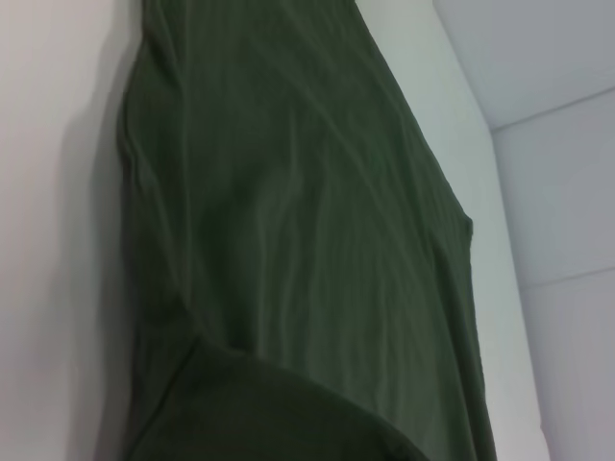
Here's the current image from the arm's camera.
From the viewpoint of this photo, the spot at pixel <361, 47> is 0.501 meters away.
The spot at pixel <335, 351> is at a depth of 0.315 meters.
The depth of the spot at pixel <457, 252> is 0.615 meters.
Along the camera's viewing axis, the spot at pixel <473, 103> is 1.018 meters out.
